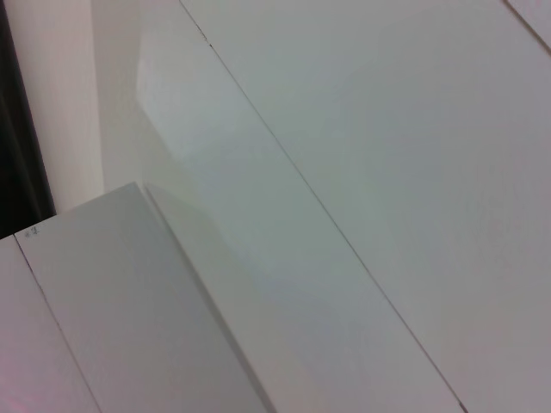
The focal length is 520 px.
Query: what's the real distance the surface at x=359, y=125 to the surface at x=45, y=265
Measure in cm. Return JSON.
Result: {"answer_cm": 119}
Query: what's the real distance the surface at x=23, y=42 to the surface at x=87, y=322
Measure in cm. Return JSON.
Result: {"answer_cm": 142}
Query: what's the real distance the surface at x=479, y=35 to the surface at x=26, y=207
Measure in cm. Return JSON.
Result: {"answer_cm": 428}
Query: Give me the range from the camera to the surface at x=479, y=35. Measure in cm. Return JSON.
Result: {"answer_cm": 43}
